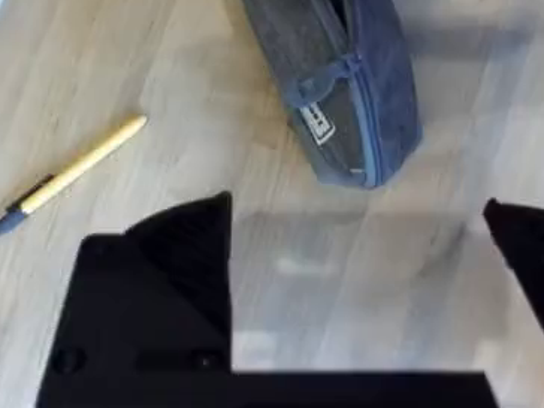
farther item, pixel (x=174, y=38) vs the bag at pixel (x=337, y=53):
Pixel (x=174, y=38)
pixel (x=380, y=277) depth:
37.4 cm
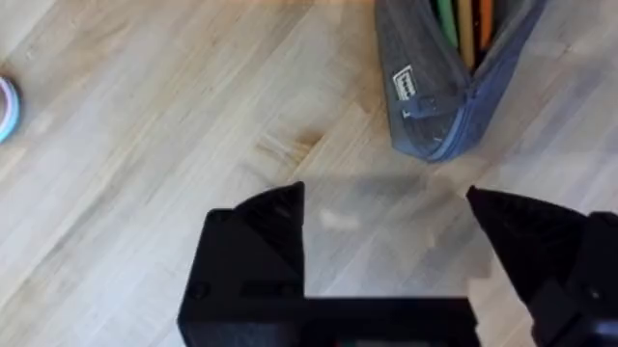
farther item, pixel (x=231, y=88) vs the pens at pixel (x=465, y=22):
Pixel (x=231, y=88)
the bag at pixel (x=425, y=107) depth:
26.9 cm
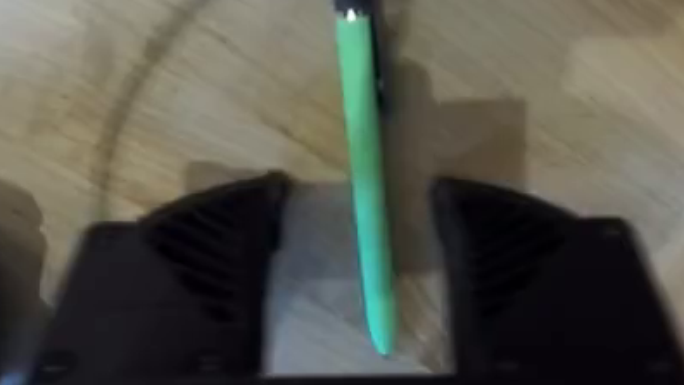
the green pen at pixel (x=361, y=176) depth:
20.3 cm
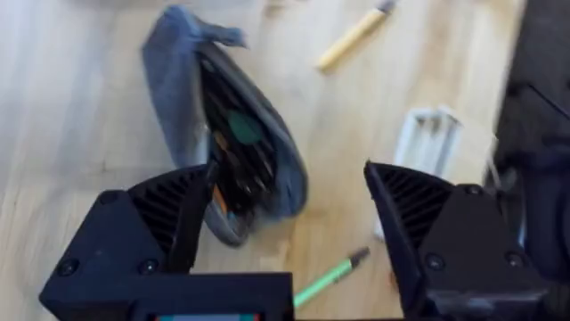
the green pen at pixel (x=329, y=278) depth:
42.3 cm
